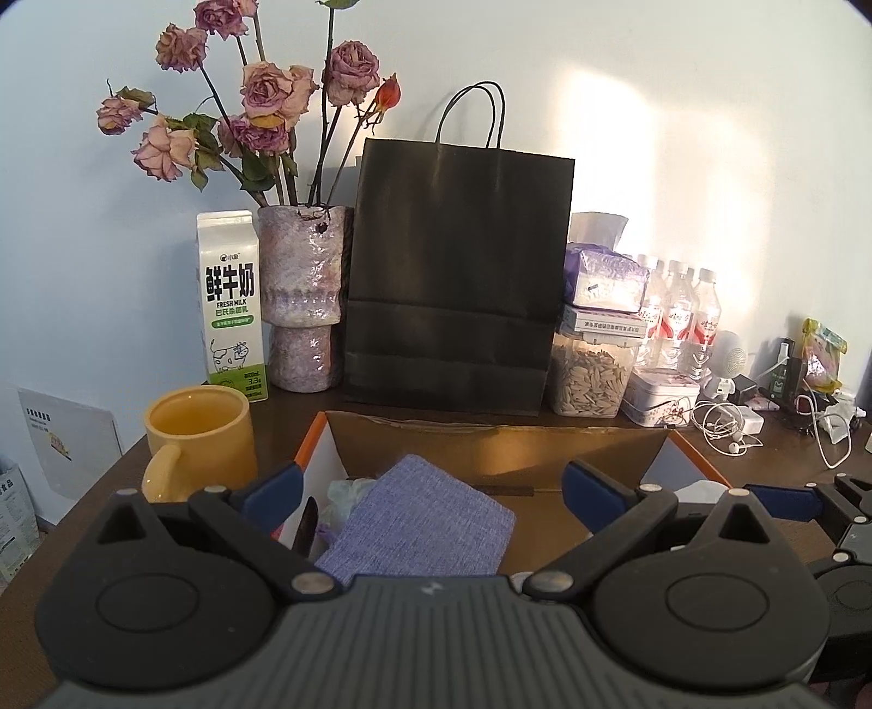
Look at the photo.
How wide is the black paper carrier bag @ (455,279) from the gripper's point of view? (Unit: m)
Around 0.245 m, I'd say.

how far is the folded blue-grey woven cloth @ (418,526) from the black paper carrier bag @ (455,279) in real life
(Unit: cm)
That's roughly 31.0 cm.

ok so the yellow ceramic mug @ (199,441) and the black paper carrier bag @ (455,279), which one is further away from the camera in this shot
The black paper carrier bag is more distant.

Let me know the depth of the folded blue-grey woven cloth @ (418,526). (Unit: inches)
It's 9.1 in away.

